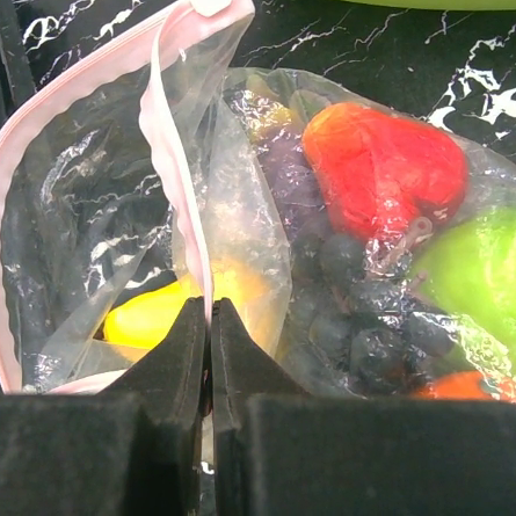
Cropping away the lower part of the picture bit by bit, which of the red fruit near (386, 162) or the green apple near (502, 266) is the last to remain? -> the red fruit
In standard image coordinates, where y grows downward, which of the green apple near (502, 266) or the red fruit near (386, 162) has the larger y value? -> the green apple
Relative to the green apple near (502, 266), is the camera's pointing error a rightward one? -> no
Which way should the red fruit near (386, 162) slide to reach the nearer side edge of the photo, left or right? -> right
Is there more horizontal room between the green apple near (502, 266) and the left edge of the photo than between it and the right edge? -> yes
